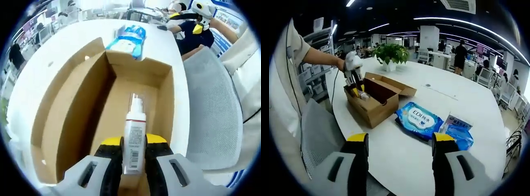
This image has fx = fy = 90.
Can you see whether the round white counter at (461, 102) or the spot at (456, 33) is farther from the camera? The spot at (456, 33) is deeper.
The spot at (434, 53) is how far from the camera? 2850 mm.
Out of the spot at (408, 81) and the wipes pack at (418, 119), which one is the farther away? The spot at (408, 81) is further away.
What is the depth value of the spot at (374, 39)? That's 5297 mm.
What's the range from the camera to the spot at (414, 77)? Approximately 730 mm.
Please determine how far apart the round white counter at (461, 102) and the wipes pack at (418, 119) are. Roughly 341 mm in a straight line.
